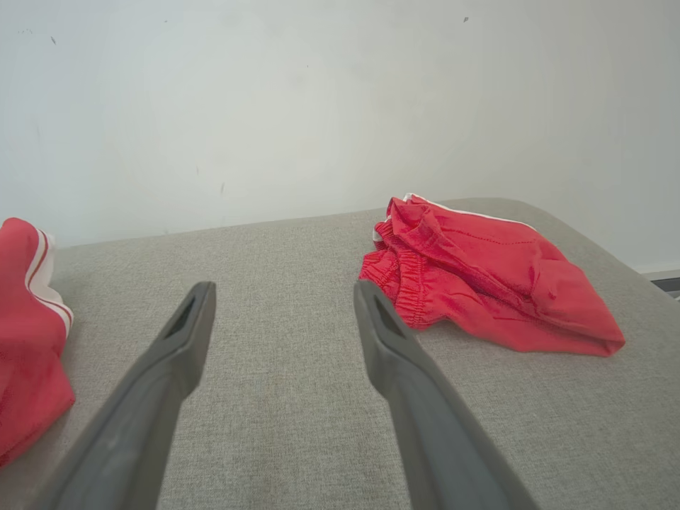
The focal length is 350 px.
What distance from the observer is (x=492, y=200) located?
0.488m

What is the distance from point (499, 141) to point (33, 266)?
0.624 meters

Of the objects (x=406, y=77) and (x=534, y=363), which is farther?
(x=406, y=77)

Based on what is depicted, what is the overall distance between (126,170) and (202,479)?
0.496 m

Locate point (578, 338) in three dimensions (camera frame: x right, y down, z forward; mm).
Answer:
(157, 56, 248)

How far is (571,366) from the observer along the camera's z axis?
241 millimetres

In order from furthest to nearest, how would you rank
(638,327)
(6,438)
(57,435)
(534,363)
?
(638,327) → (534,363) → (57,435) → (6,438)

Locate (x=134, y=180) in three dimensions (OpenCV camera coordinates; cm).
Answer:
(-33.0, -11.9, 51.9)

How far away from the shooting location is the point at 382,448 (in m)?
0.192

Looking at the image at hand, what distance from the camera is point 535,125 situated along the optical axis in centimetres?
57.8

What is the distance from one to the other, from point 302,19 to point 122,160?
336 millimetres

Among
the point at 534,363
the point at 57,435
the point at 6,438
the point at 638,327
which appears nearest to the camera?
the point at 6,438

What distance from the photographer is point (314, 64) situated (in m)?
0.481

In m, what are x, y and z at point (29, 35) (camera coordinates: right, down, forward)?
(-0.414, -0.296, 0.398)

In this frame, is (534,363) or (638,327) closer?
(534,363)

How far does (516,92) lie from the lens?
1.792 feet

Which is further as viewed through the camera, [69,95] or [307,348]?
[69,95]

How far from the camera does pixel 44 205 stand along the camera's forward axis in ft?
1.684

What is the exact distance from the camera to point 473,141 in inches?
22.66

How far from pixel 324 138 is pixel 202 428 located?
445 millimetres

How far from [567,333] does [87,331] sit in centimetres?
35.7

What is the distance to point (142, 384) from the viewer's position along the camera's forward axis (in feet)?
0.214

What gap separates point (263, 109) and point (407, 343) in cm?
49.3
